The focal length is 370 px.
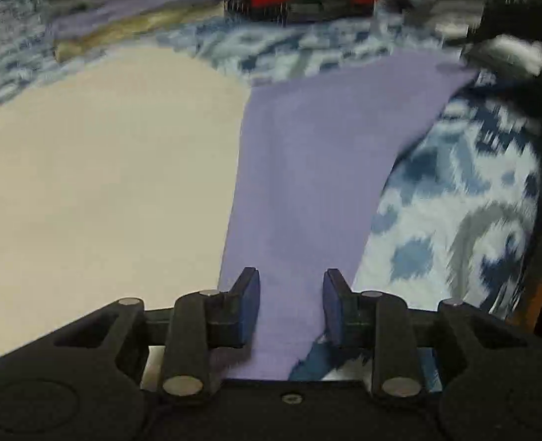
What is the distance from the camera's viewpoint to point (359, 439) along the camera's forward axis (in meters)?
0.051

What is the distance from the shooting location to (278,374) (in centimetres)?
13.8

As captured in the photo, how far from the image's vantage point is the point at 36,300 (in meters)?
0.155

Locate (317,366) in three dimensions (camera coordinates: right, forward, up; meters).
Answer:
(0.018, 0.144, -0.060)

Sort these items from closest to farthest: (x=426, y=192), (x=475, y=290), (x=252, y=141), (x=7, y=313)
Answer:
(x=7, y=313)
(x=475, y=290)
(x=426, y=192)
(x=252, y=141)

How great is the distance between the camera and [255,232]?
0.189 metres

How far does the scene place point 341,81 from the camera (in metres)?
0.307

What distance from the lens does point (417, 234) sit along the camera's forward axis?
0.193 meters

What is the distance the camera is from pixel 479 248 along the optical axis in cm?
19.3

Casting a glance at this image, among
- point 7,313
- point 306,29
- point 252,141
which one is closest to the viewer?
point 7,313

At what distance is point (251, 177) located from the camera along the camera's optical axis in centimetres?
21.7

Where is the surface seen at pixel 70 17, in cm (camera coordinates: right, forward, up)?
(-27.4, 38.6, 26.3)

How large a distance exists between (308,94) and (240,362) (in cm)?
21.8

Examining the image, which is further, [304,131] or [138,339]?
[304,131]

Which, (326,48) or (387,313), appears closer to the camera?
(387,313)

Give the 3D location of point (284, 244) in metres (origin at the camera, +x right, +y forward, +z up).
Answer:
(0.007, 0.183, -0.012)

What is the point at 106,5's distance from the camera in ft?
1.334

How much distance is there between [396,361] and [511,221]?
199 millimetres

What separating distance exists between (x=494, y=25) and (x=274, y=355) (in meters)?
0.297

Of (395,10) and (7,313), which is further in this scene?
(395,10)

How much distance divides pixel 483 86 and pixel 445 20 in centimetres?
21.5

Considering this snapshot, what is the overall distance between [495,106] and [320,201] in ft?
0.741

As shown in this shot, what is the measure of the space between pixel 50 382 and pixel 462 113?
0.328 metres
